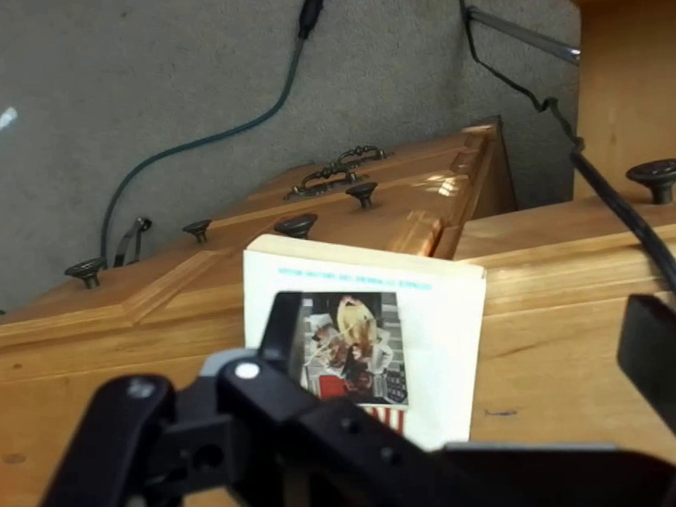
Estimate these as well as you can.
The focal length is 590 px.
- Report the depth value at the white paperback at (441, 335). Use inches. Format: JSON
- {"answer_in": 9.8}
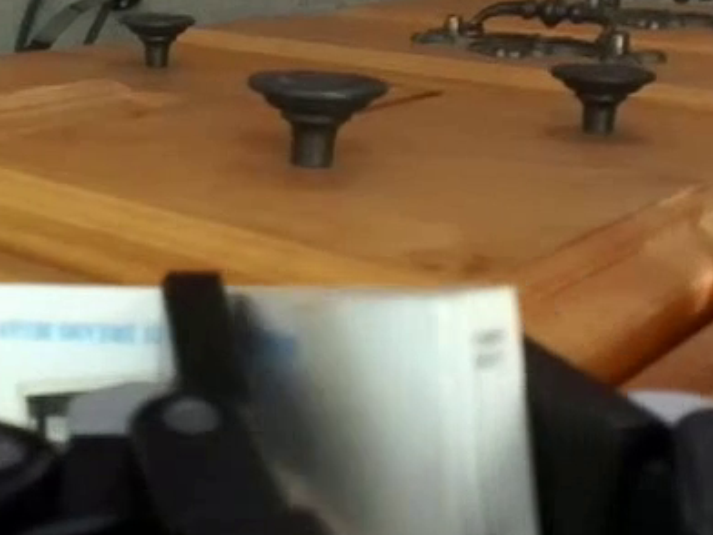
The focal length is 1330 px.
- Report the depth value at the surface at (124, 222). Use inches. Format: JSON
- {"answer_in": 10.3}
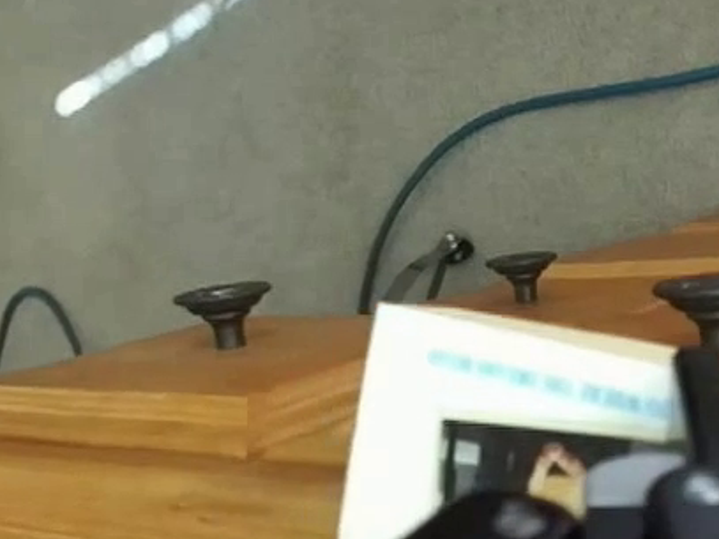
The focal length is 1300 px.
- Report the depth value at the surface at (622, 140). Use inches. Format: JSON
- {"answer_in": 42.8}
